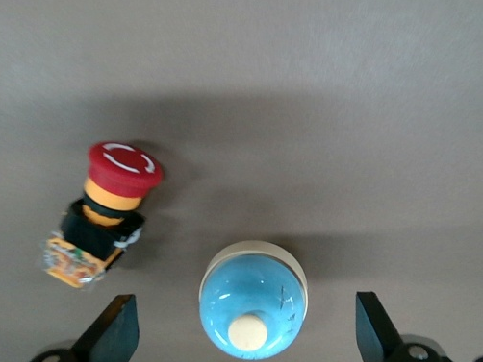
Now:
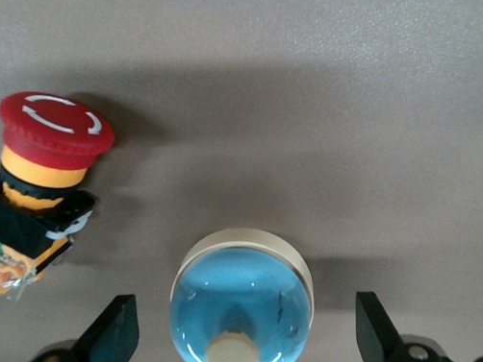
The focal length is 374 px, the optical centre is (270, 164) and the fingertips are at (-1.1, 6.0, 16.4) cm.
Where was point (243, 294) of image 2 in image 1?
[254, 289]
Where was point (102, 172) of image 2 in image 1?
[150, 198]
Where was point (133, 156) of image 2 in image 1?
[174, 187]
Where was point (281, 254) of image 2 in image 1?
[283, 260]
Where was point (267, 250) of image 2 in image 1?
[273, 256]
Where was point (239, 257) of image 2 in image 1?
[252, 262]
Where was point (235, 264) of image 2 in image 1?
[249, 267]
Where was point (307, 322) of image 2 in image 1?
[302, 308]
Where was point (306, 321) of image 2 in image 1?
[301, 308]
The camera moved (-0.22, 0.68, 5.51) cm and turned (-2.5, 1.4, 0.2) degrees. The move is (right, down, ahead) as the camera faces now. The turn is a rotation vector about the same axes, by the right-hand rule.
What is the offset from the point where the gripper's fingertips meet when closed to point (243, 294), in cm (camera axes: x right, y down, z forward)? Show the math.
In image 1: (254, 289)
Lens distortion: small
With the camera's turn undone = (254, 289) rotated by (2.5, -1.4, -0.2) degrees = (246, 271)
Parallax in y = 271 − 294 = -23 px
Pixels from centre = 271 − 164 = 107 px
Depth = (focal length × move down − pixels from centre × move ahead) ÷ parallax = (374 × 0.68 − 107 × 5.51) ÷ (-23) = (254.32 − 589.57) ÷ (-23) = -335.25 ÷ (-23) = 14.6 cm
Right of the camera = (x − centre x) × depth ÷ focal length = (243 − 270) × 14.6 ÷ 374 = -1.1 cm
Down from the camera = (y − centre y) × depth ÷ focal length = (294 − 164) × 14.6 ÷ 374 = 5.1 cm
Offset = (right, down, depth) − fingertips = (-1.1, 5.1, 14.6) − (-1.1, 6.0, 16.4) = (0.0, -0.9, -1.8) cm
If I closed now, would that point be between the fingertips? maybe
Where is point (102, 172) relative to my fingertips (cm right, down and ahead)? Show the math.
In image 1: (150, 198)
Lens distortion: small
With the camera's turn undone = (150, 198) rotated by (2.5, -1.4, -0.2) degrees = (140, 182)
Parallax in x = 140 − 102 = 38 px
Pixels from centre = 140 − 270 = -130 px
Depth = (focal length × move right − pixels from centre × move ahead) ÷ parallax = (374 × (-0.22) − (-130) × 5.51) ÷ 38 = (-82.28 − (-716.3)) ÷ 38 = 634.02 ÷ 38 = 16.7 cm
Right of the camera = (x − centre x) × depth ÷ focal length = (102 − 270) × 16.7 ÷ 374 = -7.5 cm
Down from the camera = (y − centre y) × depth ÷ focal length = (172 − 164) × 16.7 ÷ 374 = 0.4 cm
Offset = (right, down, depth) − fingertips = (-7.5, 0.4, 16.7) − (-1.1, 6.0, 16.4) = (-6.4, -5.6, 0.3) cm
If I closed now, would that point be between the fingertips? no
